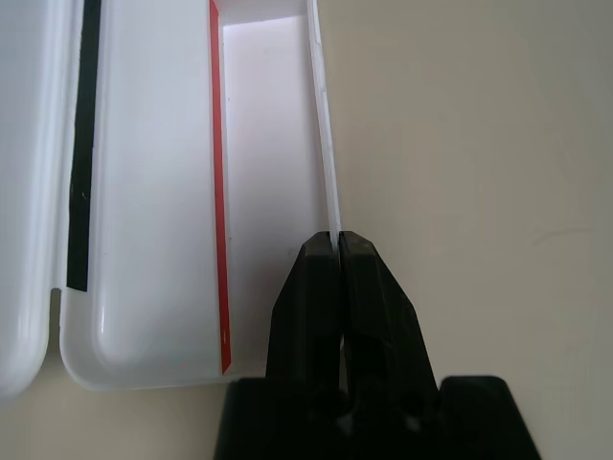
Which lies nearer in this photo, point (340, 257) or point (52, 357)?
point (340, 257)

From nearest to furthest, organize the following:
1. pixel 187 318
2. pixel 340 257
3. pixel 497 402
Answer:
pixel 497 402 < pixel 340 257 < pixel 187 318

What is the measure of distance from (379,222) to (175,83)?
9.2cm

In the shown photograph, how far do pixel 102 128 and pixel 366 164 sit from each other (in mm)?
100

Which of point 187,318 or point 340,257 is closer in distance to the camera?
point 340,257

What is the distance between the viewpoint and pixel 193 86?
14.1 centimetres

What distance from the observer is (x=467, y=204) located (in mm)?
127

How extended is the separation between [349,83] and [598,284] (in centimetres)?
10.8

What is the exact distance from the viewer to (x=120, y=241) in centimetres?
13.4

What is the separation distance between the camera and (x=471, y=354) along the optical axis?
116 mm

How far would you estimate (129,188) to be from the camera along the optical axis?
5.43 inches

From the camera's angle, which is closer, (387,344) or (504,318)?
(387,344)

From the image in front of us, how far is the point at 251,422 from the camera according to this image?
2.29 inches

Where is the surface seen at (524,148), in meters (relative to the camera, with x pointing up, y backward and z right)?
(0.028, -0.131, 0.077)

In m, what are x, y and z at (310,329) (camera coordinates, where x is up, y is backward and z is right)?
(-0.021, -0.078, 0.001)

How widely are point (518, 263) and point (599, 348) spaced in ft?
0.112

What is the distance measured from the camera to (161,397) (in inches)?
4.85

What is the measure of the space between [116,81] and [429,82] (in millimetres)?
119

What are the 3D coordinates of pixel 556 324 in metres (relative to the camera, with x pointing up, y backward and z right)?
(-0.030, -0.118, 0.079)

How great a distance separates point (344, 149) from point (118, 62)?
9.4 centimetres

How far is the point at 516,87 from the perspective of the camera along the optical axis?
0.447 ft

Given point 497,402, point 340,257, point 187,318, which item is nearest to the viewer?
point 497,402

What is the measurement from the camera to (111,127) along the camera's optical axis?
14.2 cm
